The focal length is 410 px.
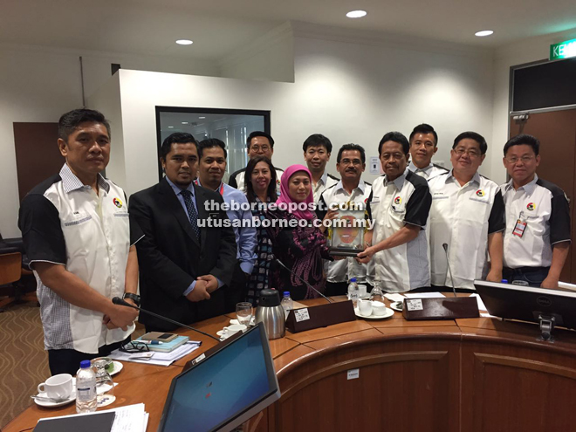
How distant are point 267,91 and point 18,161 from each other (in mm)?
3500

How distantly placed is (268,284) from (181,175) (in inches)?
36.8

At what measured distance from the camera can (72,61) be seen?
558 cm

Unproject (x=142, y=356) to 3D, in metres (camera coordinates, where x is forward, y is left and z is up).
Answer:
(1.65, 0.58, -0.56)

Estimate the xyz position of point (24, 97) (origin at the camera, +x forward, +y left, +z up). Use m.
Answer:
(5.42, 3.45, 1.56)

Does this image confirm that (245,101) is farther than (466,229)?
Yes

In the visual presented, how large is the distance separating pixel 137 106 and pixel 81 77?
2297 mm

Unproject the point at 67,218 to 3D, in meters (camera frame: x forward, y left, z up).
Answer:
(1.69, 0.90, -0.01)

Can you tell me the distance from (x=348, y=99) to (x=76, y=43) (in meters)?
3.50

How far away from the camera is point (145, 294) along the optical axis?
85.0 inches

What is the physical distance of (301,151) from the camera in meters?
4.81

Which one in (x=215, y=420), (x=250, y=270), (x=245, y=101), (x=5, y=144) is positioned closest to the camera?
(x=215, y=420)

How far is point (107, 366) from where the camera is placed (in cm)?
156

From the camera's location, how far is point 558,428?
1777 millimetres

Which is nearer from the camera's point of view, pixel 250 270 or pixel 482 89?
pixel 250 270

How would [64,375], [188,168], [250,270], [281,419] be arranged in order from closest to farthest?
[64,375] → [281,419] → [188,168] → [250,270]

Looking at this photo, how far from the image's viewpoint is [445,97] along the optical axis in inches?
219

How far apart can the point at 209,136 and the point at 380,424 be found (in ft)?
11.7

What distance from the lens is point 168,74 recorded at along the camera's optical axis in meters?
4.16

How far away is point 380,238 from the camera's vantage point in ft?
9.73

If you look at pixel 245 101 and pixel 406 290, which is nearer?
pixel 406 290

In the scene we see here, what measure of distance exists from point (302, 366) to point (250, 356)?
0.67 metres

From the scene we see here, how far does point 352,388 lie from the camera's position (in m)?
1.88
